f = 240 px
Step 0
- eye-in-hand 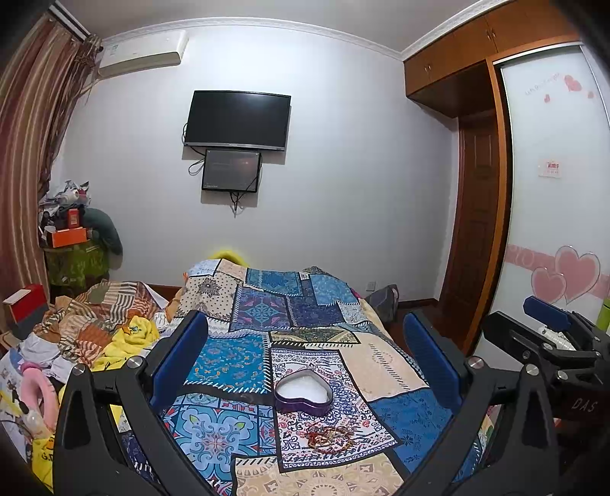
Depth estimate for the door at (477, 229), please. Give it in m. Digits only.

1.72

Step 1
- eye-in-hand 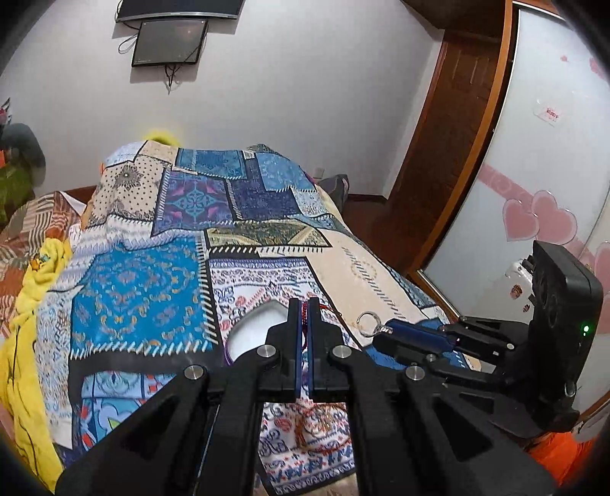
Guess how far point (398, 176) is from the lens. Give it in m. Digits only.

2.12

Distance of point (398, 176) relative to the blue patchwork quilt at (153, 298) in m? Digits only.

2.30

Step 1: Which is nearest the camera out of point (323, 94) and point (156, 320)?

point (156, 320)

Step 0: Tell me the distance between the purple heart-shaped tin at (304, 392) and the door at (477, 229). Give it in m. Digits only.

2.11

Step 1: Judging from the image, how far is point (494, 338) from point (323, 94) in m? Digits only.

1.72

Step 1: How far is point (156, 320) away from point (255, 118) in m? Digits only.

1.44

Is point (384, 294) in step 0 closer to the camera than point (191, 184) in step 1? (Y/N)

N

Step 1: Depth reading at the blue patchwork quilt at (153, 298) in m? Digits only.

0.26

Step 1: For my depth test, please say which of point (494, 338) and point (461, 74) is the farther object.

point (461, 74)

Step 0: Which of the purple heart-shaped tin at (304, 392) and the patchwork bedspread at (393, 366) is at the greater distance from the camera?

patchwork bedspread

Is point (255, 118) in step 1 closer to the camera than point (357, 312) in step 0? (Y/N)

N

